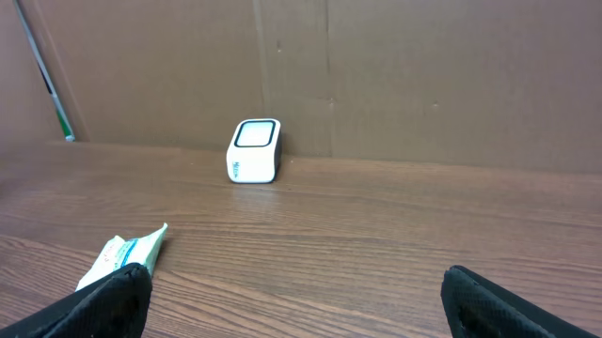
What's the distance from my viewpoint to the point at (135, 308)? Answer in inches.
3.4
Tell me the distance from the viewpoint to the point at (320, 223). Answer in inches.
17.4
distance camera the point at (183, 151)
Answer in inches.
29.9
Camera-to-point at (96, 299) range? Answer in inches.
2.8
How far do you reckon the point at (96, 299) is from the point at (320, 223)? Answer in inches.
15.0
